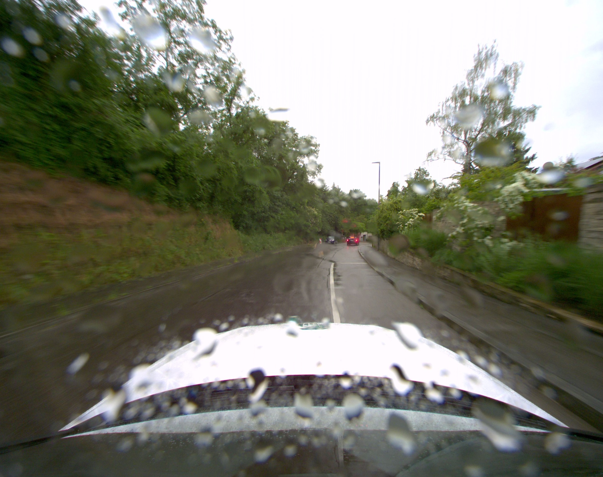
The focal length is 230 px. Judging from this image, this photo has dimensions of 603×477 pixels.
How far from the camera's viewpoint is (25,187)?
5.85m

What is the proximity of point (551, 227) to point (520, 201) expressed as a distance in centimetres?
139

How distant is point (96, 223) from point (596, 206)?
12552mm

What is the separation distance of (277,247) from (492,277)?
19627 millimetres

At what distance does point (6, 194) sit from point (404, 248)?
44.7 ft

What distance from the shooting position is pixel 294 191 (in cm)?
3534

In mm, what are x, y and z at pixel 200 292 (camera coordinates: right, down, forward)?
(-5799, 3019, 12410)

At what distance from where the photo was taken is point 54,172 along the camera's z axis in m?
6.56

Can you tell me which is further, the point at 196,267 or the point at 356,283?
the point at 196,267

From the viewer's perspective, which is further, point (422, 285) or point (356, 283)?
point (356, 283)

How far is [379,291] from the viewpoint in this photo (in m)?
6.34

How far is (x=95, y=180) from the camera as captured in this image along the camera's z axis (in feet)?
25.1

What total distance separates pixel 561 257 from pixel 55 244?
11.3 metres

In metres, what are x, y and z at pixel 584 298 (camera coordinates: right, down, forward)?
(4.57, 0.98, 3.70)

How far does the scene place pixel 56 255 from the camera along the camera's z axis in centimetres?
558

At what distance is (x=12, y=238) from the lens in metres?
5.19

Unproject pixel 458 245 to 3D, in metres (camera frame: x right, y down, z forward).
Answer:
(4.61, 0.24, 6.79)

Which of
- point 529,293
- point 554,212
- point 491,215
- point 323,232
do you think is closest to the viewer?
point 529,293

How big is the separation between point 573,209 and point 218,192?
15.7 m

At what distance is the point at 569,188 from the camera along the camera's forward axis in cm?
614

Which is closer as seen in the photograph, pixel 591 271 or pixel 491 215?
pixel 591 271

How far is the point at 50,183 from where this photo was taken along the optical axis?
6.41m

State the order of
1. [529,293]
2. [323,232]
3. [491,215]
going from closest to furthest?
[529,293] < [491,215] < [323,232]
